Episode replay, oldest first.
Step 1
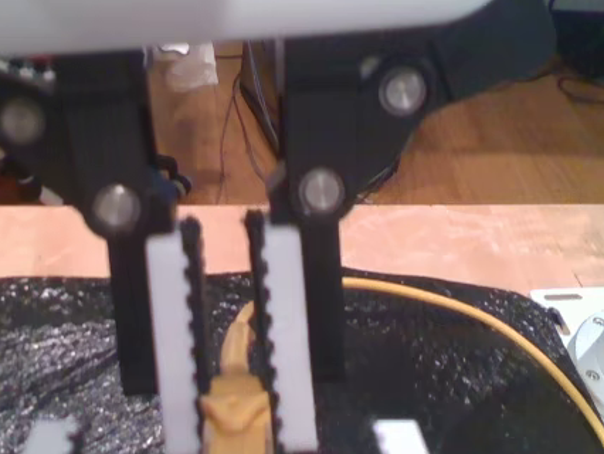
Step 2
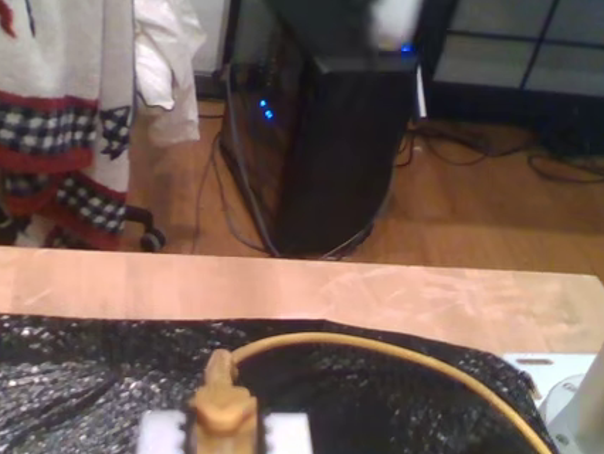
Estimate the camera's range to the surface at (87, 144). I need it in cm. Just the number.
118.2

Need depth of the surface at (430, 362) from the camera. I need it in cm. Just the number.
56.2

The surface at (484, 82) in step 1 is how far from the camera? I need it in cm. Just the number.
13.5

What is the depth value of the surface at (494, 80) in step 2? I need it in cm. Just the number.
255.4

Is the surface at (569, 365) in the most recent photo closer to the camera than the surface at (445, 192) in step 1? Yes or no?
Yes

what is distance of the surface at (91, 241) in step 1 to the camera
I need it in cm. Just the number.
68.3

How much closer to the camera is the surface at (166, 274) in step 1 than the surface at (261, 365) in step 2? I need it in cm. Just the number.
39.2

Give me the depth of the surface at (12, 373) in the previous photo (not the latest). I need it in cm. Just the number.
47.2

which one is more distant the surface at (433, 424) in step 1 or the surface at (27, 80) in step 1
surface at (433, 424) in step 1

